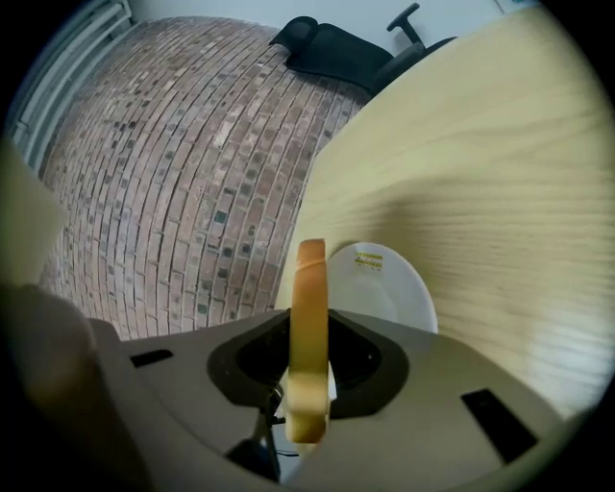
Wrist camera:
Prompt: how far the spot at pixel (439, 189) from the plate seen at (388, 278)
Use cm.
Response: ~7.9 cm.

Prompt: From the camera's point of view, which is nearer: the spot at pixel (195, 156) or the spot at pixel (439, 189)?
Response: The spot at pixel (439, 189).

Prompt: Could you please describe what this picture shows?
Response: A wide-angle view shows a gripper holding an elongated orange-yellow object near a white dish on a light wooden table, with a brick-patterned surface and a black chair in the background.

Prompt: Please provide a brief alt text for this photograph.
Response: Gripper holding an orange-yellow object above a white dish

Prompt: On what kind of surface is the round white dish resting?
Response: It is resting on a light-coloured table with a wood-grain finish.

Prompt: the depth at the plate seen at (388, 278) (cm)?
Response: ~10.4 cm.

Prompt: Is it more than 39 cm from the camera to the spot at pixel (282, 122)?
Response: Yes.

